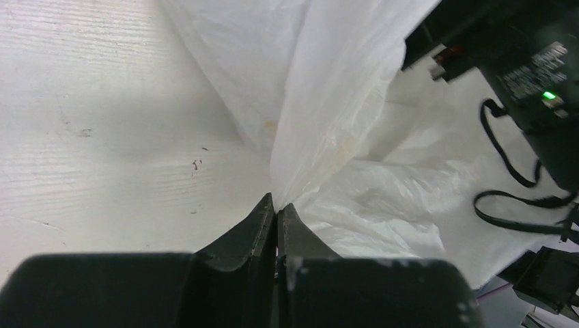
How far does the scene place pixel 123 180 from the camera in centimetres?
23.3

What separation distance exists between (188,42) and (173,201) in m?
0.13

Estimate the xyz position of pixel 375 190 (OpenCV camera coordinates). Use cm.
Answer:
(8.4, 2.2, 28.3)

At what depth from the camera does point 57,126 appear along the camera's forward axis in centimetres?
20.5

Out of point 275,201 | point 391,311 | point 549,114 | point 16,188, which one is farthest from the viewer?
point 16,188

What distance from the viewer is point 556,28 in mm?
151

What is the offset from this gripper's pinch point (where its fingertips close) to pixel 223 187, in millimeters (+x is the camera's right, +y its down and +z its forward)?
(-54, 1, 123)

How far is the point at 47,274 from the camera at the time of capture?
32 millimetres

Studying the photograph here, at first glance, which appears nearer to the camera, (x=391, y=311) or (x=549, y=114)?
(x=391, y=311)

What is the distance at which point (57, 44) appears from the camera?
0.633ft

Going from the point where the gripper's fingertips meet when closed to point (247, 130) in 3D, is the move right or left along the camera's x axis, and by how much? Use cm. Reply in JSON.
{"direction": "left", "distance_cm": 3.1}

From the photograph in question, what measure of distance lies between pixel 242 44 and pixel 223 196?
0.13 metres

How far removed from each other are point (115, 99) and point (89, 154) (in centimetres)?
4.6

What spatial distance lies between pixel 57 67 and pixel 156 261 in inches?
9.01

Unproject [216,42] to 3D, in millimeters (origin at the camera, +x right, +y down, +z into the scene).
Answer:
(-54, -95, 223)

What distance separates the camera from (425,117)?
29.3 cm

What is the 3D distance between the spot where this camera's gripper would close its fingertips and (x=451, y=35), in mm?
142

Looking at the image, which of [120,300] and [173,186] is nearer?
[120,300]

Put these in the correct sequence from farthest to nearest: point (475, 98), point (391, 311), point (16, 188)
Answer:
point (475, 98)
point (16, 188)
point (391, 311)

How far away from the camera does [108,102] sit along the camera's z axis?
0.21 meters

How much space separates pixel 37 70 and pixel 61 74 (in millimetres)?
13

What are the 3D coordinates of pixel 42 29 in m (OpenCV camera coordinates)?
(-0.157, -0.089, 0.187)

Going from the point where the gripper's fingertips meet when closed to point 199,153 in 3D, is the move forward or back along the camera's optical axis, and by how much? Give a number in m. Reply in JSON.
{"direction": "forward", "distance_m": 0.105}

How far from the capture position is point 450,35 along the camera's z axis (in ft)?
0.57

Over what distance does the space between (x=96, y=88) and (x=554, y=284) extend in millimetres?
565

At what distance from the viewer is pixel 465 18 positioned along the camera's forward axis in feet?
0.54

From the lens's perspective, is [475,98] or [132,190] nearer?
[132,190]
